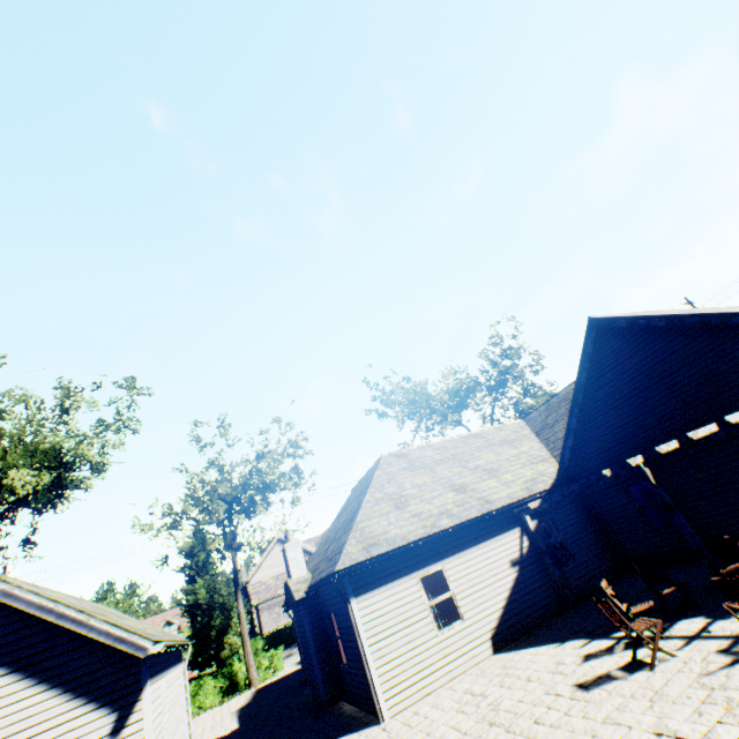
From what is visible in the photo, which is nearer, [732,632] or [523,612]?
[732,632]

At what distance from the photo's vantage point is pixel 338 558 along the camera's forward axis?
35.8 feet

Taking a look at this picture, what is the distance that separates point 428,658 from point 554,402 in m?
14.7

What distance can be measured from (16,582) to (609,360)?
17561mm

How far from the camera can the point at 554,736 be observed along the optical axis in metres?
5.71

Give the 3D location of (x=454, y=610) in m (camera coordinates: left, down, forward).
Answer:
(-2.57, 7.29, 11.19)

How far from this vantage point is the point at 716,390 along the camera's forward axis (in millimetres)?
10469

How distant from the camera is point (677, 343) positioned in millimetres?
11156

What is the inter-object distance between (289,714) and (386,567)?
7.42 meters

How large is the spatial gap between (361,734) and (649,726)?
21.6ft

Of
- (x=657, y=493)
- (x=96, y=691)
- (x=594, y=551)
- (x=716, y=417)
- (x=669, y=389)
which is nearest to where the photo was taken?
(x=96, y=691)

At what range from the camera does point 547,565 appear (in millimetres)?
12469

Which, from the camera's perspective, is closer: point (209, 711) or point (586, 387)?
point (586, 387)

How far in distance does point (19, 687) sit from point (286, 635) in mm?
36993

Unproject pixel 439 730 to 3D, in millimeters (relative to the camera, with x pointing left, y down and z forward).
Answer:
(-1399, 7225, 7398)

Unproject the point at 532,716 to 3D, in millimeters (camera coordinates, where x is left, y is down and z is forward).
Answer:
(-2874, 6104, 6500)

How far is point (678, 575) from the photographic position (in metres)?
10.6

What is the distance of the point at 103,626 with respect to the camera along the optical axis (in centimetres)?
789

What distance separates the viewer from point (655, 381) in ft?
38.7

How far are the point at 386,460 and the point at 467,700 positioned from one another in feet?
33.7

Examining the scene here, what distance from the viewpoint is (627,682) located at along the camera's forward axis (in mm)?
6316

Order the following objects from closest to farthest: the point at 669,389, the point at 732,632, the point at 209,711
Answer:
the point at 732,632, the point at 669,389, the point at 209,711

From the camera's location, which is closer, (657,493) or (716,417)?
(657,493)
